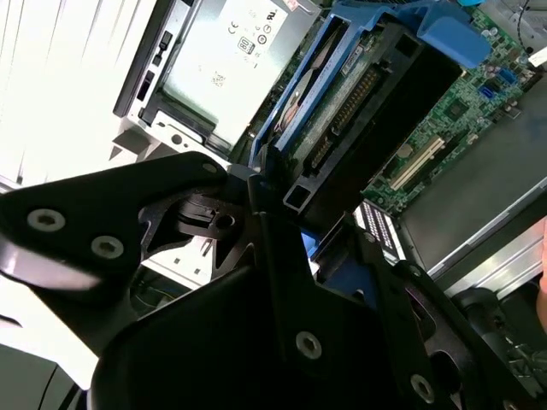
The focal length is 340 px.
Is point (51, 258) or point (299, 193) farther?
point (299, 193)

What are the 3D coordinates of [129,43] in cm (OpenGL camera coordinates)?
(-17.7, 19.8, -41.5)

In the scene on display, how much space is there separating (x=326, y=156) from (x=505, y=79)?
37.4 centimetres

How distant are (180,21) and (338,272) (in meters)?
0.221

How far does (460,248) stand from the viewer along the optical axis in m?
0.326

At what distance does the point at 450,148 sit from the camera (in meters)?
0.428

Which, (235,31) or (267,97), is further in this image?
(267,97)

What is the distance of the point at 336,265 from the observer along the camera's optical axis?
0.408ft

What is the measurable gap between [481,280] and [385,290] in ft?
1.882

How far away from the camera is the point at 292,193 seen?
132 millimetres

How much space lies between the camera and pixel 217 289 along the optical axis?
76mm

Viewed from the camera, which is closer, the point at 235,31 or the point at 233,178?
the point at 233,178

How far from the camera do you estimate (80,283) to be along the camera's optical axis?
0.211 ft

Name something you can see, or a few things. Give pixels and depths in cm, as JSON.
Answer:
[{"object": "disk", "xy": [337, 98], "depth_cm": 12.7}]

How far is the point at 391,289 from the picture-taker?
0.316 feet

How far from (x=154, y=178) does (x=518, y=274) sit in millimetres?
642

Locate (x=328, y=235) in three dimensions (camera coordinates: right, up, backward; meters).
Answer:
(0.022, -0.013, -0.135)

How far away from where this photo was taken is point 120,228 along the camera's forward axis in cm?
7.4
